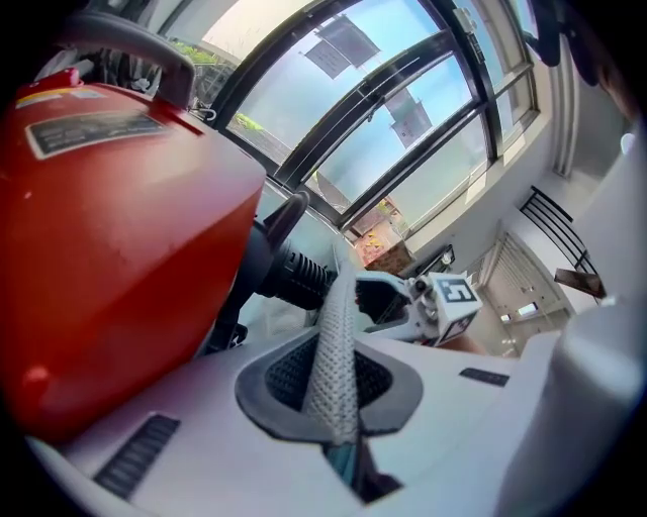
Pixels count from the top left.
I'd like the distance from the camera to the spot at (300,341). A rough figure will do.
=> 8 cm
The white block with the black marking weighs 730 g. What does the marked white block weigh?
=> 730 g
How far are the spot at (283,237) and the spot near (334,355) from each other? A rough figure will do.
=> 8 cm
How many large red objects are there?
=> One
The spot near (334,355) is how far from the camera? A rough figure will do.
=> 7 cm
Depth of the spot at (283,237) from the viewer? A rough figure will do.
=> 11 cm
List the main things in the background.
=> Windows, white walls, a black railing
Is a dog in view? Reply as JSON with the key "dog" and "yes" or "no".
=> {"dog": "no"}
